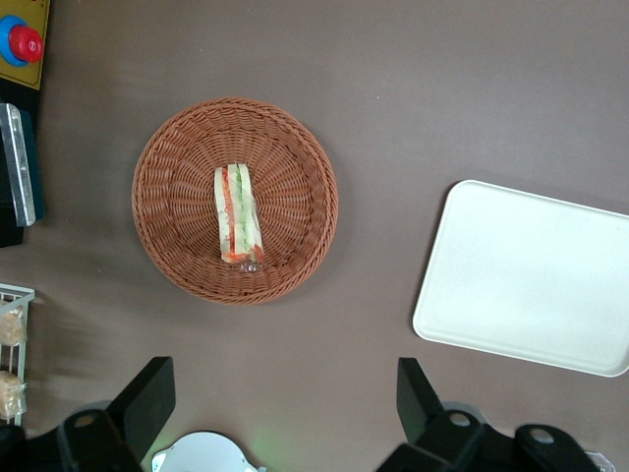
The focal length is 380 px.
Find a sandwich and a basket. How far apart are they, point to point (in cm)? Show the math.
Sandwich: at (237, 212), depth ≈ 50.5 cm
Basket: at (294, 147), depth ≈ 55.5 cm
Gap in the image plane ≈ 12.2 cm
Depth gap = 55.5 − 50.5 = 5.0 cm
Distance = √(gap in the image plane² + depth gap²) = √(12.2² + 5.0²) = 13.2 cm
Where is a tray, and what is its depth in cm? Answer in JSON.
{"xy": [531, 276], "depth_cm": 61.0}
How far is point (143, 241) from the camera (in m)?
0.55
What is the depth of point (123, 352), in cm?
64.4
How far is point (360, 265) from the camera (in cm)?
61.1
